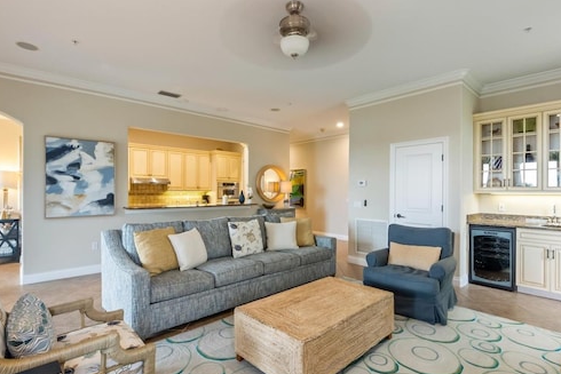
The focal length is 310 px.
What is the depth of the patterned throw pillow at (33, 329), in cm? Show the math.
Opposite edges: (29, 293), (29, 355)
Actual size ≈ 30.9 cm
Size in pixels = 355 - 293 = 62 px
Distance from the camera = focal length × actual size / size in pixels = 310 × 30.9 / 62 = 154.5 cm
